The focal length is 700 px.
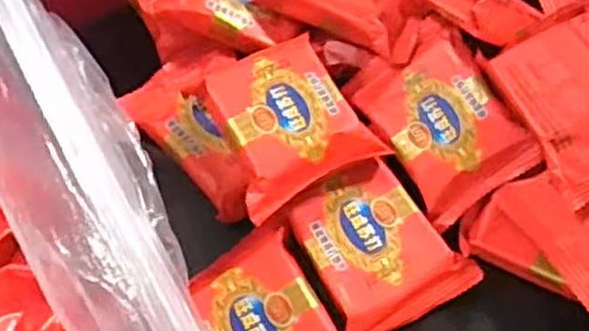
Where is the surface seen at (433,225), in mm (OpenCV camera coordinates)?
(67, 29, 337)

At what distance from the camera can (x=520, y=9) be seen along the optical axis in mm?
317

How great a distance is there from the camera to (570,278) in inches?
11.86

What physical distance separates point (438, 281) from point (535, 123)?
0.278ft

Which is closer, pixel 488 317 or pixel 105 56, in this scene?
pixel 488 317

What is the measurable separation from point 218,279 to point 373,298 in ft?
0.227

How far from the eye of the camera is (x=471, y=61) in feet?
1.085

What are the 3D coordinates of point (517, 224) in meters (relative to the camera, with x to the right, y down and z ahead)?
(0.102, 0.027, 0.313)

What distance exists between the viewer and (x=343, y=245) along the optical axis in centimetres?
32.4

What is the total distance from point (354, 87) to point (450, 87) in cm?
5.5

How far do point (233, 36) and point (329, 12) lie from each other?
5.2cm

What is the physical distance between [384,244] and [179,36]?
16.0cm

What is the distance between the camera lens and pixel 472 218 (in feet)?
1.071

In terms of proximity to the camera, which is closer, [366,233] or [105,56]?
[366,233]

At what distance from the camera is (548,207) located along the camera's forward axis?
1.000ft

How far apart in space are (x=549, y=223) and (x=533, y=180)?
2.0 cm

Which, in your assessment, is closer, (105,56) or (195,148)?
(195,148)

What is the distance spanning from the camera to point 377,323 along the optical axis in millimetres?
317

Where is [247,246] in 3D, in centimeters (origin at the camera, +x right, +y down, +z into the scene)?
(-2.0, 3.7, 32.7)

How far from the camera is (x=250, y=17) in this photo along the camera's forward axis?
0.367 meters

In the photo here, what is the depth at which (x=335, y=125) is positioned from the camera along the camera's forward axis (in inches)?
12.90
